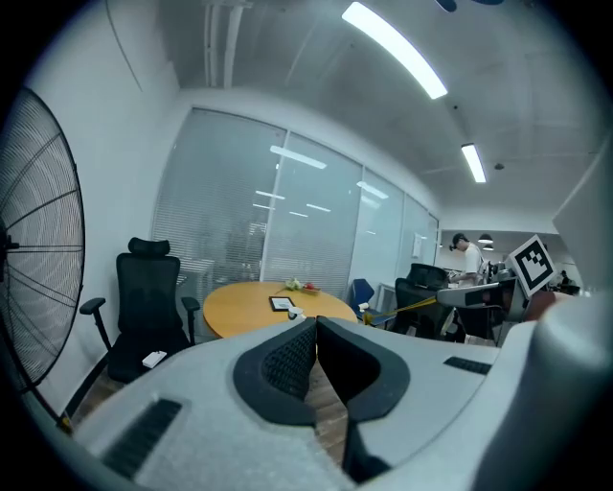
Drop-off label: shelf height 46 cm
Q: Quick one: the point at pixel 295,315 nearer the lens than the surface at 307,223? Yes or no?
A: yes
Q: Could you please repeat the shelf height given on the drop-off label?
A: 46 cm
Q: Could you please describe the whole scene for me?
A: This is a wide, fisheye view of an office, with the dark jaws of a gripper in the foreground. A round wooden table stands near a glass partition, with a black mesh office chair to its left and a large fan at the left edge. On the right, a person in a white top and a dark cap stands further back, near a black and white square marker.
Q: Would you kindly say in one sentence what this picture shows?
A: It shows an office seen past a gripper's dark jaws, with a round wooden table, black office chairs, a large fan and a person in the background.
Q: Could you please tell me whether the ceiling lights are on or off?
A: They are on.
